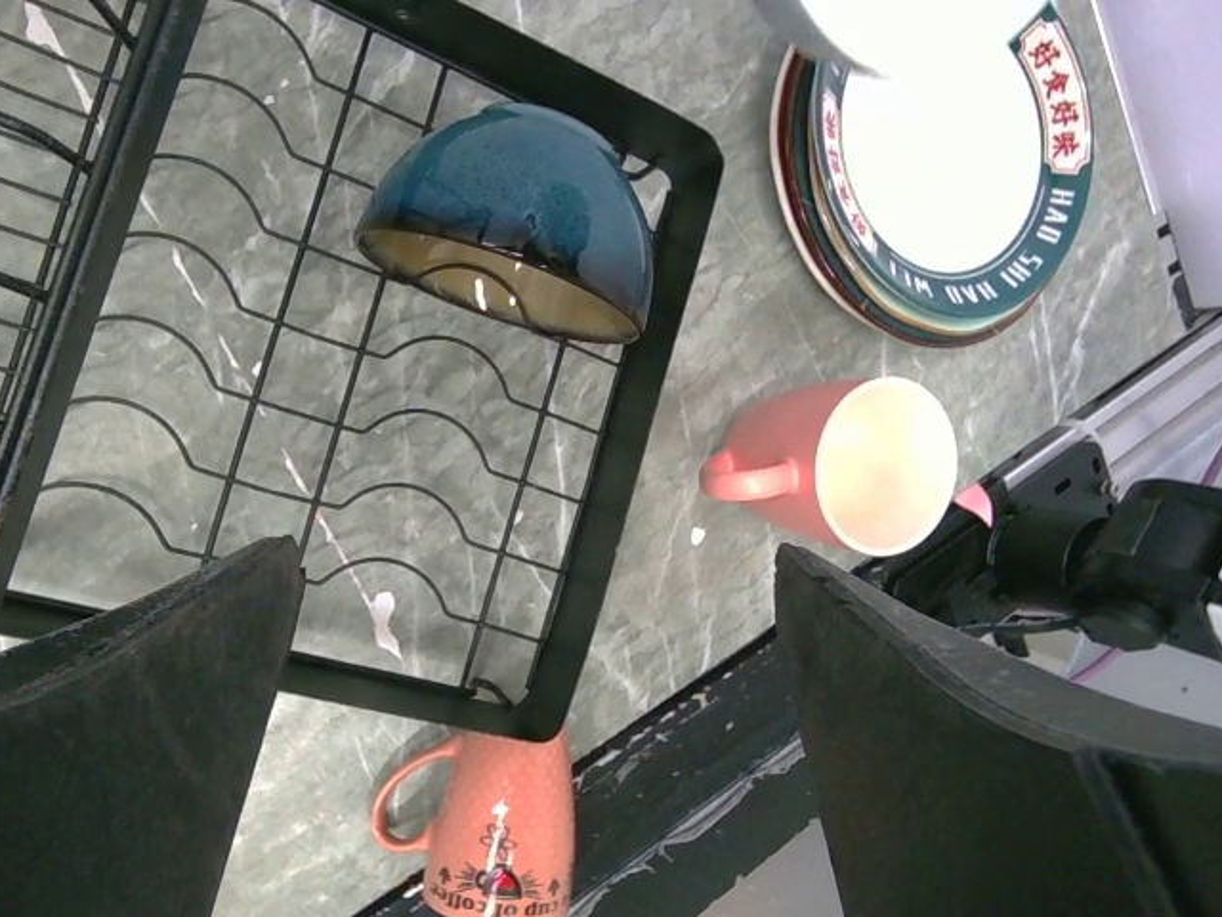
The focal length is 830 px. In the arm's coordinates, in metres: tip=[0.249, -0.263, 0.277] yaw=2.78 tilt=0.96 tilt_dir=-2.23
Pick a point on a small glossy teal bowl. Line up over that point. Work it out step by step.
Small glossy teal bowl: pixel (505, 220)
Going straight down, the gripper lands at: (348, 504)
Gap right in the image ~ 0.034 m
Gap up in the image ~ 0.102 m
Image right, in the arm's axes = (cos(yaw), sin(yaw)) = (cos(2.78), sin(2.78)) = (-0.935, 0.354)
Image up, in the arm's axes = (-sin(yaw), cos(yaw)) = (-0.354, -0.935)
Move = gap right * image right + gap up * image up = 0.034 * (-0.935, 0.354) + 0.102 * (-0.354, -0.935) = (-0.068, -0.083) m
Goal = tip + move = (0.249, -0.263) + (-0.068, -0.083) = (0.181, -0.346) m
Length of the move = sqrt((-0.068)**2 + (-0.083)**2) = 0.107 m
Lined up to begin with (within 0.02 m)? 0.107 >= 0.02, so no
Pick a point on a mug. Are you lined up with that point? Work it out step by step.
Mug: pixel (499, 835)
Going straight down, the gripper lands at: (348, 504)
Gap right in the image ~ 0.062 m
Gap up in the image ~ -0.146 m
Image right, in the arm's axes = (cos(yaw), sin(yaw)) = (cos(2.78), sin(2.78)) = (-0.935, 0.354)
Image up, in the arm's axes = (-sin(yaw), cos(yaw)) = (-0.354, -0.935)
Move = gap right * image right + gap up * image up = 0.062 * (-0.935, 0.354) + (-0.146) * (-0.354, -0.935) = (-0.006, 0.158) m
Goal = tip + move = (0.249, -0.263) + (-0.006, 0.158) = (0.243, -0.105) m
Length of the move = sqrt((-0.006)**2 + 0.158**2) = 0.158 m
Lined up (within 0.02 m)? 0.158 >= 0.02, so no
